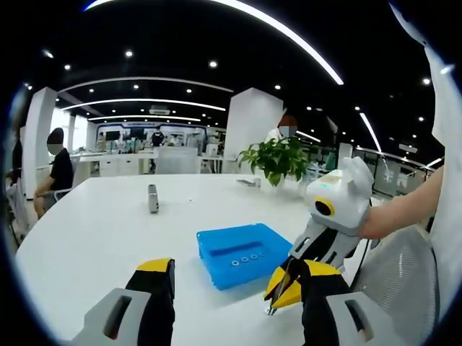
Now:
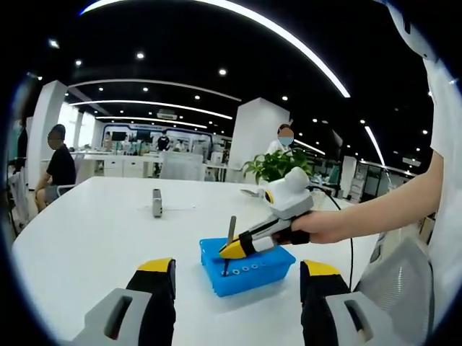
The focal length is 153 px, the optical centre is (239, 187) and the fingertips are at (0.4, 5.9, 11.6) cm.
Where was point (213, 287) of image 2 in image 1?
[212, 280]
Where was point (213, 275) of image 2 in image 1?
[211, 268]
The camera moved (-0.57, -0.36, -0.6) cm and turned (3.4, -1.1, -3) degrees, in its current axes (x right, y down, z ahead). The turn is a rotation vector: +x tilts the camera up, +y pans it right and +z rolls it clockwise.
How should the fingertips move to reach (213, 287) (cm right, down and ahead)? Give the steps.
Same point in image 1: (212, 280)
Lens distortion: too large to triangulate
Estimated depth ≈ 21.7 cm
Right of the camera ≈ -4.5 cm
Down from the camera ≈ 17.1 cm
Offset = (right, down, depth) - fingertips = (-4.5, 17.1, 21.7) - (0.4, 5.9, 11.6) = (-4.9, 11.2, 10.1) cm
Would closing now pinch that exact spot? no
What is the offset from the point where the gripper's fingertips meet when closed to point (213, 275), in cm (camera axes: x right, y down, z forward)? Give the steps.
Same point in image 1: (211, 268)
Lens distortion: too large to triangulate
Estimated depth ≈ 20.9 cm
Right of the camera ≈ -4.1 cm
Down from the camera ≈ 14.0 cm
Offset = (right, down, depth) - fingertips = (-4.1, 14.0, 20.9) - (0.4, 5.9, 11.6) = (-4.5, 8.1, 9.3) cm
Would closing now pinch that exact spot? no
